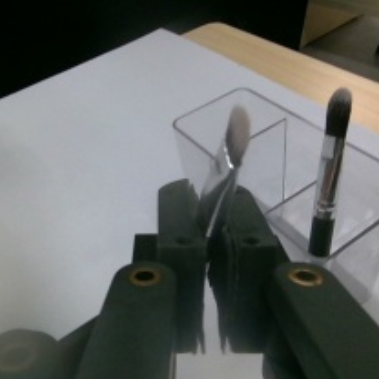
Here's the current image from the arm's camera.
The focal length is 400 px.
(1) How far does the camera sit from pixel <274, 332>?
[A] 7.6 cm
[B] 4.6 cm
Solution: [A]
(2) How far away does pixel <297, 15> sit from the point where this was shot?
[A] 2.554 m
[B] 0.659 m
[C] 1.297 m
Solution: [C]
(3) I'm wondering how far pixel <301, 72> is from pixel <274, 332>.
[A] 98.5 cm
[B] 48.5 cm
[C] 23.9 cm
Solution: [B]
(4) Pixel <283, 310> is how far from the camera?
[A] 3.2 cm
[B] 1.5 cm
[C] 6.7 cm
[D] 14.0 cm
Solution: [C]
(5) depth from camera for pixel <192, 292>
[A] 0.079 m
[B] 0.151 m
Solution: [A]
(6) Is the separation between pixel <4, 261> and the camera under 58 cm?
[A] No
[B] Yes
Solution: [B]
